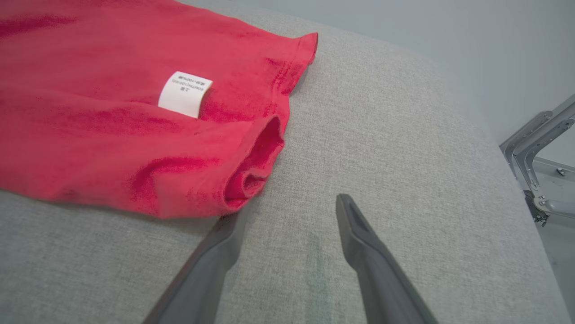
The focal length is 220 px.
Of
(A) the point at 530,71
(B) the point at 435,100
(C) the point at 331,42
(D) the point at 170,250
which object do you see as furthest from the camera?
(A) the point at 530,71

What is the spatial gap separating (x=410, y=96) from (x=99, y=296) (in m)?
0.294

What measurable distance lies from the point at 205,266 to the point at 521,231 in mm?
226

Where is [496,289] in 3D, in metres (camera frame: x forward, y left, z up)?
(0.133, -0.132, -0.069)

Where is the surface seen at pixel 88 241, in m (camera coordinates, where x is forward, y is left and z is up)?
(0.108, 0.100, -0.031)

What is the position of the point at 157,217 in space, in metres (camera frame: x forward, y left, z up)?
(0.117, 0.069, -0.020)

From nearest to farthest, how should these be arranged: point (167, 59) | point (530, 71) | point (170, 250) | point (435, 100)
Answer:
point (170, 250)
point (167, 59)
point (435, 100)
point (530, 71)

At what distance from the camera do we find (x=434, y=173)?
17.5cm

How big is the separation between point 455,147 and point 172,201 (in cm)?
23.5

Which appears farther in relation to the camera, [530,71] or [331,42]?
[530,71]

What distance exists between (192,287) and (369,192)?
0.406 feet

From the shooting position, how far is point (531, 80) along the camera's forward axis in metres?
0.535

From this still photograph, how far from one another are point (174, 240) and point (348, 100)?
7.05 inches

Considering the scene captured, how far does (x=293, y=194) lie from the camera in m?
0.139

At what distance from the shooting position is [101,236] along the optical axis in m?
0.110

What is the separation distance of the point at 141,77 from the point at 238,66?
0.071 m

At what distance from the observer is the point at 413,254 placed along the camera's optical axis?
134 millimetres

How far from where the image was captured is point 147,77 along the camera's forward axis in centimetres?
15.9

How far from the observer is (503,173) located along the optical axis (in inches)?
7.72

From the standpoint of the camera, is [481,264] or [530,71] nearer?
[481,264]

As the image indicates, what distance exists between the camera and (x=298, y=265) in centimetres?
12.0

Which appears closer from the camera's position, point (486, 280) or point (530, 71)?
point (486, 280)

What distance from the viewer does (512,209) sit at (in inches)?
6.79
